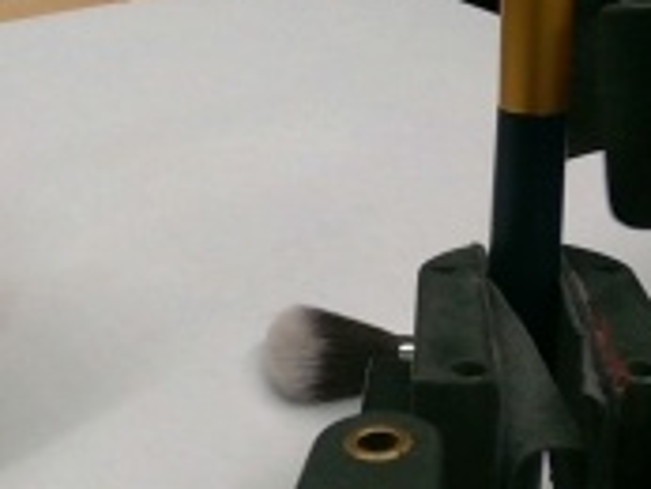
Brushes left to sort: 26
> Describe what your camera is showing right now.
A dark gripper is holding an upright dark blue stick with a gold-coloured section above it. Behind the gripper, a brush with dark bristles and a pale tip lies on a plain white surface.
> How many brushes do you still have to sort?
26 brushes
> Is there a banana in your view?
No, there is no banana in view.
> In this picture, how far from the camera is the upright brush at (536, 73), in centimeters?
approximately 8.1 centimetres
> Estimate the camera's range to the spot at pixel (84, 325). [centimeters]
approximately 23.6 centimetres
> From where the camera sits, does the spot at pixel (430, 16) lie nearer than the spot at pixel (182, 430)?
no
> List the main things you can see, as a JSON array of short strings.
["dark gripper jaws", "dark blue and gold handle", "brush with pale-tipped bristles", "white surface"]
